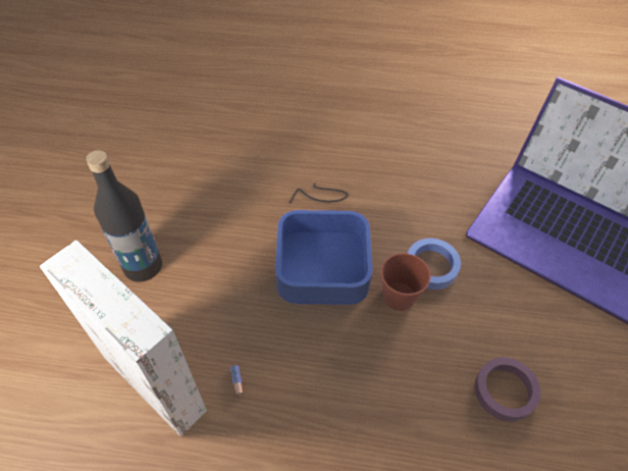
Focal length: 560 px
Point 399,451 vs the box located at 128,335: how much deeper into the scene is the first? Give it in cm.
21.6

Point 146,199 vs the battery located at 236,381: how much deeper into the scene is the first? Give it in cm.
24.4

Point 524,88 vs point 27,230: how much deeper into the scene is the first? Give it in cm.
27.9

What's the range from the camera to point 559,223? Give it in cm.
114.9

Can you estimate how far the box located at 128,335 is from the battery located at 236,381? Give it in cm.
30.7

